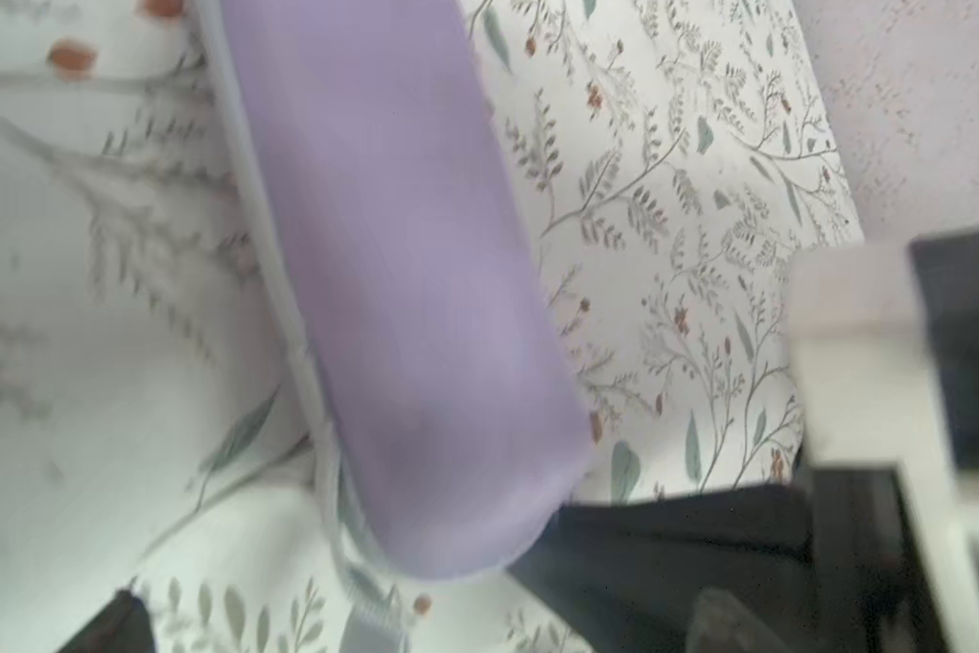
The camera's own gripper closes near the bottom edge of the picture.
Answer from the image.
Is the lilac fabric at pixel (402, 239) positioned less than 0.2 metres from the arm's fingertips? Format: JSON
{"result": true}
